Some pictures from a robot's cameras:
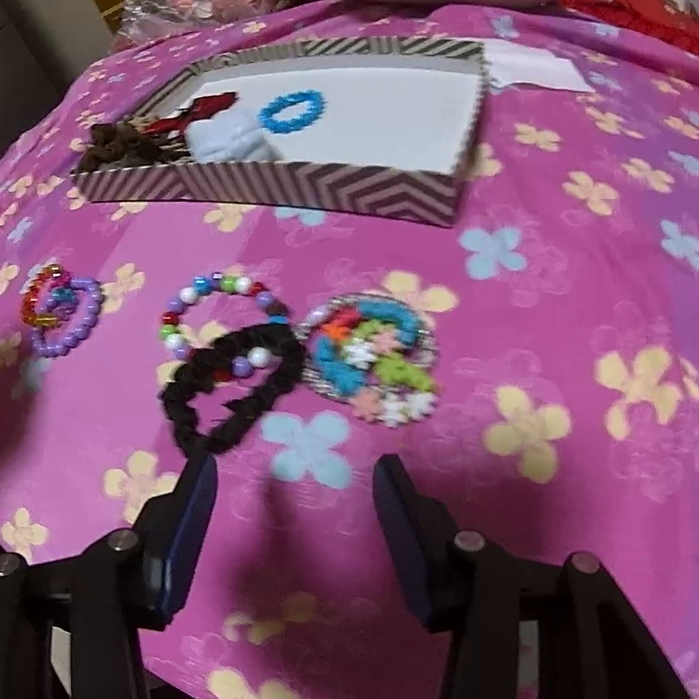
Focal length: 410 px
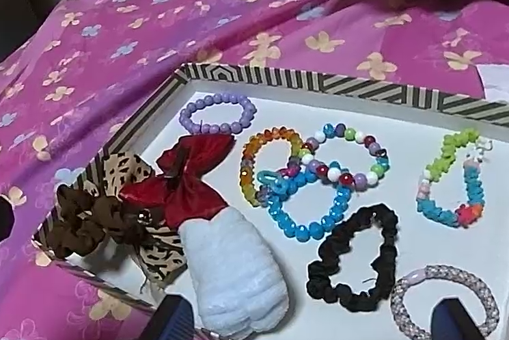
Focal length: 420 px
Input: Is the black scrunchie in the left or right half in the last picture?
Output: right
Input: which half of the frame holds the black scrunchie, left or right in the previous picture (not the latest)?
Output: left
